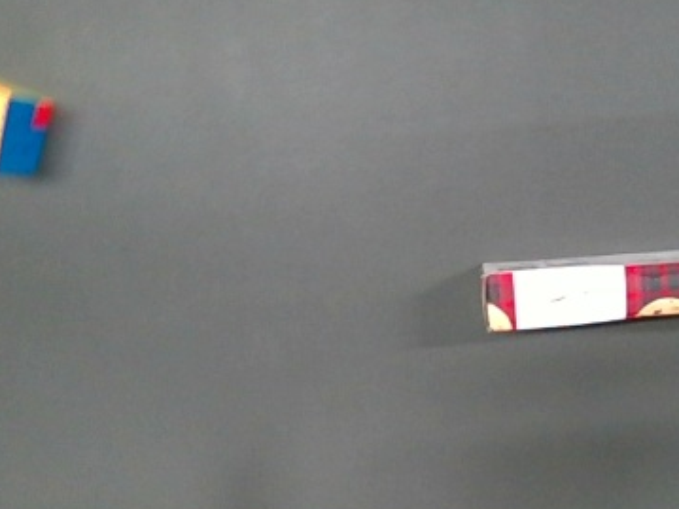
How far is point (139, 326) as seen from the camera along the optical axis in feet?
1.953

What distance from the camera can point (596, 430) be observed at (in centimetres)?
56.0

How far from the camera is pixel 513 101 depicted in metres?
0.541

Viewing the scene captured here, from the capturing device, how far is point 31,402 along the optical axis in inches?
24.17

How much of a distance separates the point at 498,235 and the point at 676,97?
165mm

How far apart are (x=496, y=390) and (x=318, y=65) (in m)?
0.280

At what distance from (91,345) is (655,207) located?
0.449 meters

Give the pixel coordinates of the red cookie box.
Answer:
(662,290)

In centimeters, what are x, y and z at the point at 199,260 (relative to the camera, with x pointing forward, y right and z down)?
(58.2, -10.4, 0.6)

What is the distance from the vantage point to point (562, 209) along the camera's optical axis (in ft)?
1.786

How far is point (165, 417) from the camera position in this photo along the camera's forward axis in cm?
60.3

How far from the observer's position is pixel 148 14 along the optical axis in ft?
1.857

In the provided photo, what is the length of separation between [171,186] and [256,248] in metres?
0.077

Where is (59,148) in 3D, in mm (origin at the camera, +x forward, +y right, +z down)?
(585, -203, -76)

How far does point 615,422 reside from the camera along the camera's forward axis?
1.828 ft
